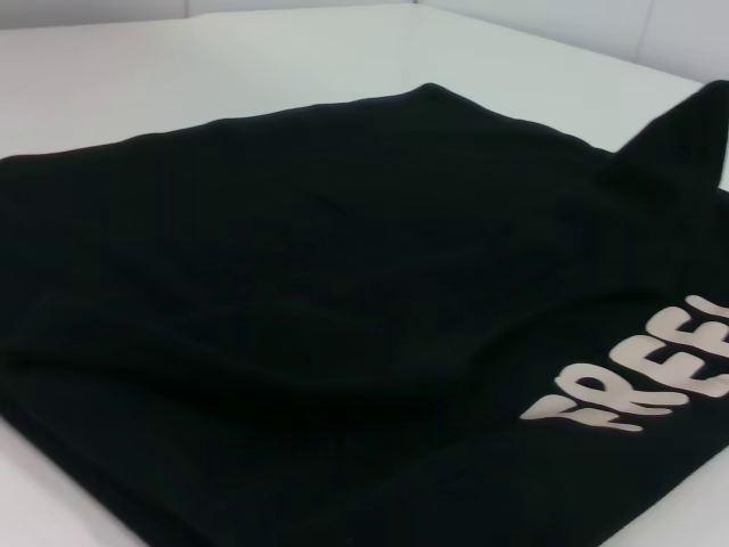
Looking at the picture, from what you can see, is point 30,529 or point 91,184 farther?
point 91,184

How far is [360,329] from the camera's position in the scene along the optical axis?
0.327 m

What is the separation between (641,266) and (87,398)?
0.307 metres

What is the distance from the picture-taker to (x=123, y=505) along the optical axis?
9.25 inches

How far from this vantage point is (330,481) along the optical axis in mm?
252

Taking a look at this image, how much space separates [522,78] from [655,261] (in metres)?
0.413

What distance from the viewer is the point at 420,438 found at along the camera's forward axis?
273 millimetres

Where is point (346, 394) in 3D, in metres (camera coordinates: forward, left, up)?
(0.280, 0.004, -0.047)

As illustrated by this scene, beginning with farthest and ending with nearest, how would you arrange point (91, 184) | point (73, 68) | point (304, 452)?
point (73, 68) > point (91, 184) > point (304, 452)

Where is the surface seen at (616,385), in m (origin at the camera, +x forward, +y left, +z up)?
(0.310, -0.115, -0.048)

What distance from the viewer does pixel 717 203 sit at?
486mm

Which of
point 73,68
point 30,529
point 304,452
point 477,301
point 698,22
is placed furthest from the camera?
point 698,22

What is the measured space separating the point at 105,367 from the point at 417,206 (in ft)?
0.787

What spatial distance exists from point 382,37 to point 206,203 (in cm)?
52.8

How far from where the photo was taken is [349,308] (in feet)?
1.134

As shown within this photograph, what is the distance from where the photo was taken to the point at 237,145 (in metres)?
0.520

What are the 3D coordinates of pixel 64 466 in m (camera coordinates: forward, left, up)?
(0.247, 0.103, -0.067)

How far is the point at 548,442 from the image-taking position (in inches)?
10.55

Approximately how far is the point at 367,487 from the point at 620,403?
0.398 feet

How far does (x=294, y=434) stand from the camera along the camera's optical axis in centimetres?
27.1

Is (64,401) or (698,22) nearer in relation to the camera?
(64,401)

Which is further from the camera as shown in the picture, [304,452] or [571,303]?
[571,303]

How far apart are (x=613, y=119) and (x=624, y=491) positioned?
498mm
